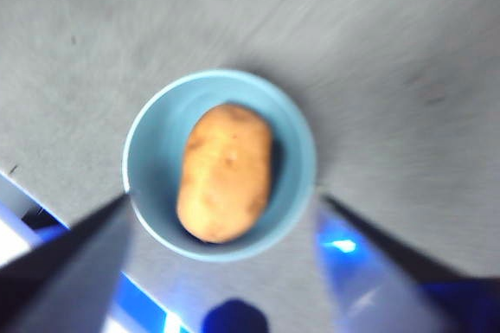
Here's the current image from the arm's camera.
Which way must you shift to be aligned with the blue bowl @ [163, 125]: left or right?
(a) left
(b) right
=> a
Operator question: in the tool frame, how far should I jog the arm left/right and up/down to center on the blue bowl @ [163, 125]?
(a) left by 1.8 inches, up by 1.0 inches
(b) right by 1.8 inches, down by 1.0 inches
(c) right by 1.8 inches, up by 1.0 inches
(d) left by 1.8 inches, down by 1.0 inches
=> d
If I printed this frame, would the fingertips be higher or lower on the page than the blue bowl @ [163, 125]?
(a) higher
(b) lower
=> b
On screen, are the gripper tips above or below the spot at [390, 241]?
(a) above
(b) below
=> a
